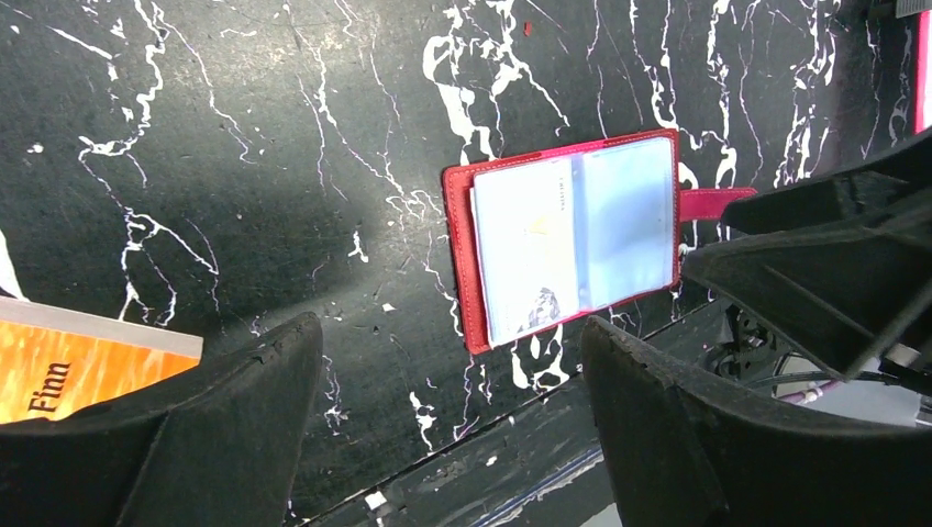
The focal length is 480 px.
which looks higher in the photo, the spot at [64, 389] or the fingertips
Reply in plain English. The fingertips are higher in the photo.
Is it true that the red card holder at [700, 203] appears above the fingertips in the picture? Yes.
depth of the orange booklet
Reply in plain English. That's 17.1 centimetres.
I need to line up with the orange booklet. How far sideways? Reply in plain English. Should be 13.5 centimetres left.
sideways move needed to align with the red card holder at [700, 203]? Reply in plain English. Just about 16.1 centimetres right.
